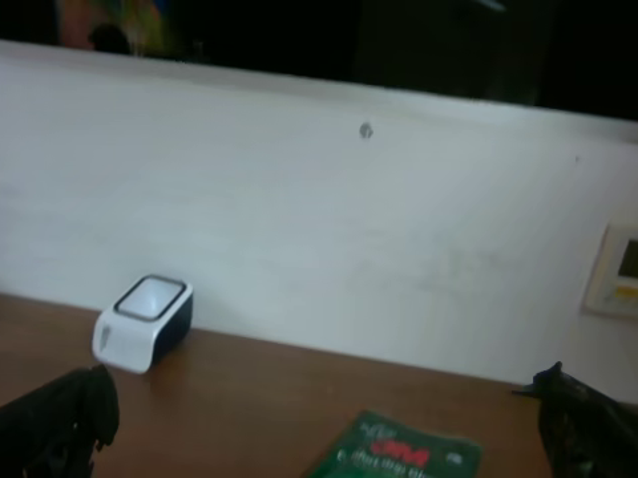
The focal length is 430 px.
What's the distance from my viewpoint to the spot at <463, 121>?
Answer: About 54.4cm.
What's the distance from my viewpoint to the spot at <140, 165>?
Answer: About 61.7cm.
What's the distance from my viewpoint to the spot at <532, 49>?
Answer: About 56.1cm.
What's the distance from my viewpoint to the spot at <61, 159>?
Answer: About 63.0cm.
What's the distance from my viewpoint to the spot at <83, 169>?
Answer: About 63.0cm.
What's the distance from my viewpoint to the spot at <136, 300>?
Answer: About 58.6cm.
